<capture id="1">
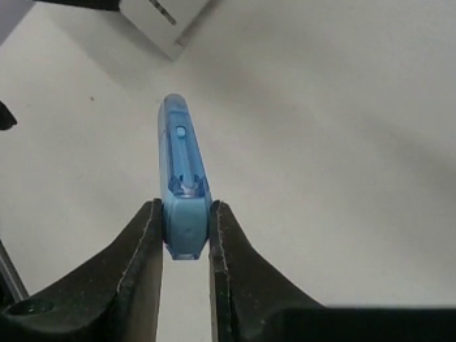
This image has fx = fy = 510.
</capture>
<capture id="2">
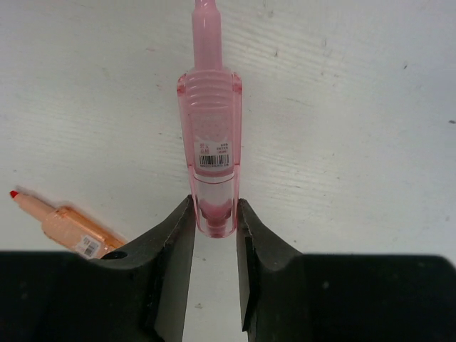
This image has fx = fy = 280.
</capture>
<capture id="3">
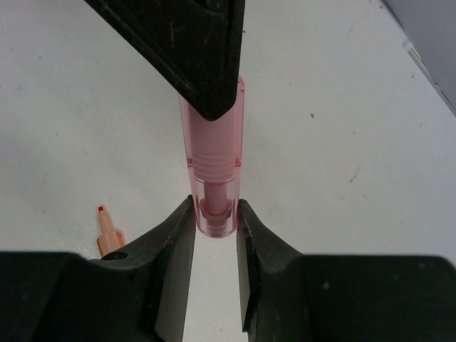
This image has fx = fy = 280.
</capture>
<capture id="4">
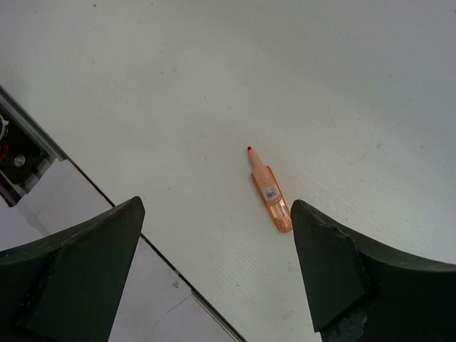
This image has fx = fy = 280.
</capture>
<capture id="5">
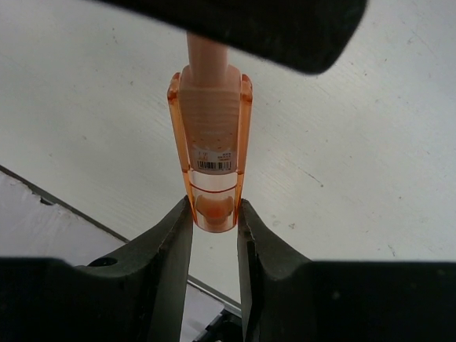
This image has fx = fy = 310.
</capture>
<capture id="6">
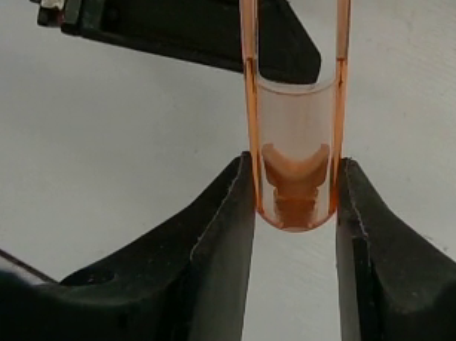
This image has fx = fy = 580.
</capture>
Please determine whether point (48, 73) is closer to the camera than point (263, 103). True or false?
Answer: false
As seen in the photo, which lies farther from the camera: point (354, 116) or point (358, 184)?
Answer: point (354, 116)
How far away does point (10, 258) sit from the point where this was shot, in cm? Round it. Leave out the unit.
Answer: 47
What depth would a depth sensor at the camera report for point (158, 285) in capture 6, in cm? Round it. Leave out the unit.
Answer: 7
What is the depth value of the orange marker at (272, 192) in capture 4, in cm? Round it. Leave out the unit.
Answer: 34
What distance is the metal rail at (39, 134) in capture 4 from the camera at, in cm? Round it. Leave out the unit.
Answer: 45
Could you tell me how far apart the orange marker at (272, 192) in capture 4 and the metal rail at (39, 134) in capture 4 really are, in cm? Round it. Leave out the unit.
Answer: 39
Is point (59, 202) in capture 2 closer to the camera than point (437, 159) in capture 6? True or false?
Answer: true
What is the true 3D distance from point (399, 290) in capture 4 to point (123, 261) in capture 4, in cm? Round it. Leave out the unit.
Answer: 11
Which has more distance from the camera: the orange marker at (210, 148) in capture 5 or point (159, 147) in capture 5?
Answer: point (159, 147) in capture 5
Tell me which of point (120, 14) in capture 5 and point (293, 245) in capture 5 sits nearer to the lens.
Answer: point (120, 14) in capture 5
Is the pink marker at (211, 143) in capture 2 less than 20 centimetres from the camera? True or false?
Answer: true
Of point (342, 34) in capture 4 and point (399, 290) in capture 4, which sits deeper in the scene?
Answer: point (342, 34) in capture 4
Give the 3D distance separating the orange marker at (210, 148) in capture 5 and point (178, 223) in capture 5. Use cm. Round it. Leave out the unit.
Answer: 3
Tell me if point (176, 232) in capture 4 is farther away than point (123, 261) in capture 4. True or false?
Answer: true
